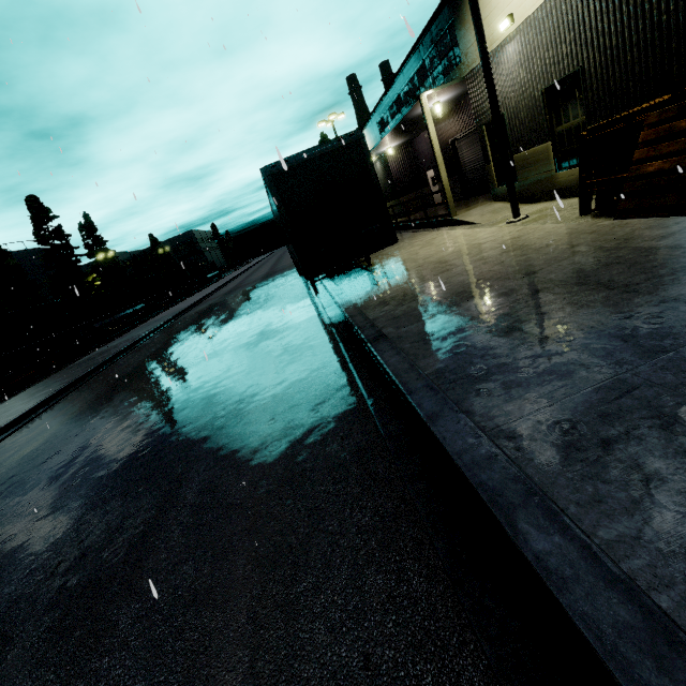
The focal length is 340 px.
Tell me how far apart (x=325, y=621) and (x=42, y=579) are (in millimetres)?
3451

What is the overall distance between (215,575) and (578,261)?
20.4 ft

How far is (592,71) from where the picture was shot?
9023mm

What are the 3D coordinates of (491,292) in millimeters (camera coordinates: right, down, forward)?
(2396, -822, 5535)

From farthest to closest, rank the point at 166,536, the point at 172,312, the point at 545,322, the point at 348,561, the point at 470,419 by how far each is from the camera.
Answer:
the point at 172,312, the point at 545,322, the point at 166,536, the point at 470,419, the point at 348,561

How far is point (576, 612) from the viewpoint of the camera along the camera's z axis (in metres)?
1.50

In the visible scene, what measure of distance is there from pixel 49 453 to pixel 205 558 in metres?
6.85

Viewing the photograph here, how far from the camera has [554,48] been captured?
9.76 meters

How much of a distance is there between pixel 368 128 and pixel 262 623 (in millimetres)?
31364

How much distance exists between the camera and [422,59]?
16297 mm

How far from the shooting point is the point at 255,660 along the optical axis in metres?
2.10

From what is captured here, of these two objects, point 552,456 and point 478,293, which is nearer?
point 552,456

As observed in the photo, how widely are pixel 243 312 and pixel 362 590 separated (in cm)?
1495

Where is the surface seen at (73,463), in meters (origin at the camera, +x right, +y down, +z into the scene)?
(-5.01, 2.24, 6.38)

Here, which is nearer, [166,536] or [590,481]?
[590,481]

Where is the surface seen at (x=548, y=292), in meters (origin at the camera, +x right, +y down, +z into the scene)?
(2.82, -0.70, 4.71)

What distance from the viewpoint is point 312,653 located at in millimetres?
2018

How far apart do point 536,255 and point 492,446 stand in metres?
5.15

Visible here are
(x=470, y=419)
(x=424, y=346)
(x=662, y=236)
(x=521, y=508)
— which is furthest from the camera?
(x=662, y=236)

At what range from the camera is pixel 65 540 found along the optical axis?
4.10 m

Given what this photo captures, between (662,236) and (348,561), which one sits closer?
(348,561)

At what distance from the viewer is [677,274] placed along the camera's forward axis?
383cm

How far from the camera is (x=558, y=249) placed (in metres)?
6.22
